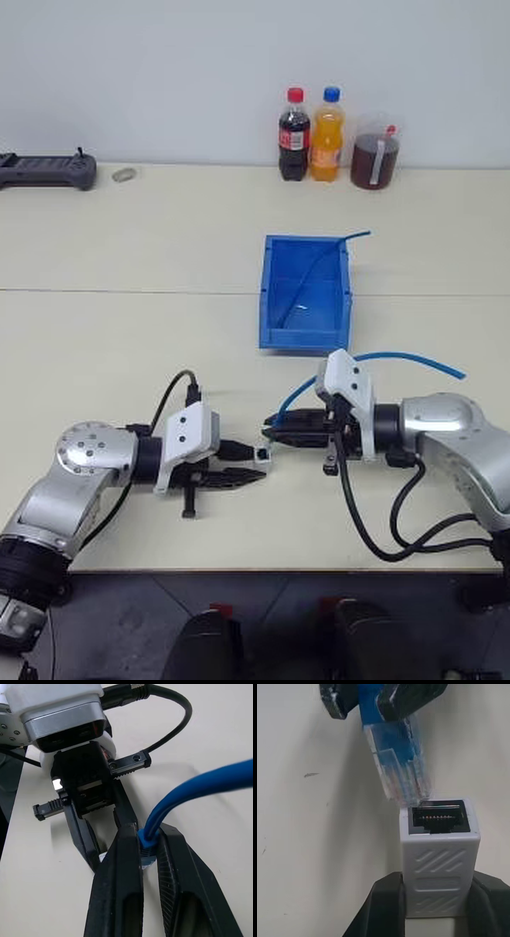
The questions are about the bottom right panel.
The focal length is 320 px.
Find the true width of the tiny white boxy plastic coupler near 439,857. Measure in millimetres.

19 mm

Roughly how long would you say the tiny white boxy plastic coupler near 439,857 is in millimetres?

35 mm

